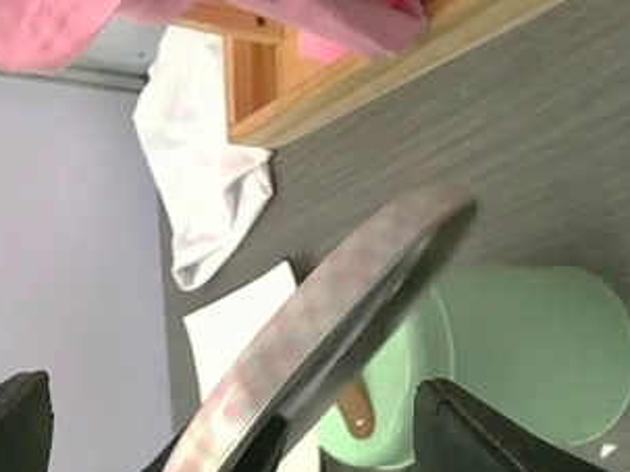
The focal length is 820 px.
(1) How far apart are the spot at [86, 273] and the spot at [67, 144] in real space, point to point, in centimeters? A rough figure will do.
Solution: 17
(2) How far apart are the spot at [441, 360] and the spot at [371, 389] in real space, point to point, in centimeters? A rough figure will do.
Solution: 4
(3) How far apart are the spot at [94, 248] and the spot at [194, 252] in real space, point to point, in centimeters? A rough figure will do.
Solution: 21
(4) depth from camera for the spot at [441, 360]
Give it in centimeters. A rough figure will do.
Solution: 37
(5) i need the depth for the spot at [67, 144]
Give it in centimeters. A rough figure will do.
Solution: 103
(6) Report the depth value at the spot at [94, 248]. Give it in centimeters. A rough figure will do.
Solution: 101
